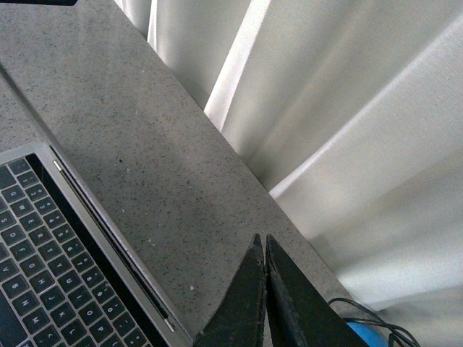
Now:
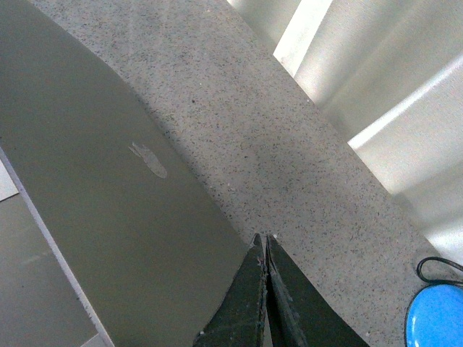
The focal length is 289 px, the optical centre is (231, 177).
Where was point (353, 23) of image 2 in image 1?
[261, 94]
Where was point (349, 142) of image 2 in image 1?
[270, 192]
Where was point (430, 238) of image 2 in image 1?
[341, 279]
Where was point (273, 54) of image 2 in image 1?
[203, 111]
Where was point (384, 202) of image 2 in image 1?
[299, 247]
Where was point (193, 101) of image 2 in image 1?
[120, 160]
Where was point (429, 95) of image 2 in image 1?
[320, 160]
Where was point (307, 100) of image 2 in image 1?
[233, 153]
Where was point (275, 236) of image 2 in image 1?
[191, 287]
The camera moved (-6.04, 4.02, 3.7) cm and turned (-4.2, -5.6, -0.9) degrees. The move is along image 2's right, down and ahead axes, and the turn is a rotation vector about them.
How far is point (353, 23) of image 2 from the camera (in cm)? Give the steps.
Match in image 1: (261, 94)
Lens distortion: small
With the camera's turn undone = (261, 94) rotated by (4.2, 5.6, 0.9) degrees = (293, 70)
Parallax in x = 293 - 353 = -60 px
Pixels from centre = 293 - 231 = 62 px
Depth = (focal length × move right - pixels from centre × move ahead) / parallax = (289 × (-6.04) - 62 × 3.7) / (-60) = (-1745.56 - 229.4) / (-60) = -1974.96 / (-60) = 32.9 cm
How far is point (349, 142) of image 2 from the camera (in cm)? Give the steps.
Match in image 1: (270, 192)
Lens distortion: small
With the camera's turn undone = (270, 192) rotated by (4.2, 5.6, 0.9) degrees = (299, 172)
Parallax in x = 299 - 349 = -50 px
Pixels from centre = 299 - 231 = 68 px
Depth = (focal length × move right - pixels from centre × move ahead) / parallax = (289 × (-6.04) - 68 × 3.7) / (-50) = (-1745.56 - 251.6) / (-50) = -1997.16 / (-50) = 39.9 cm
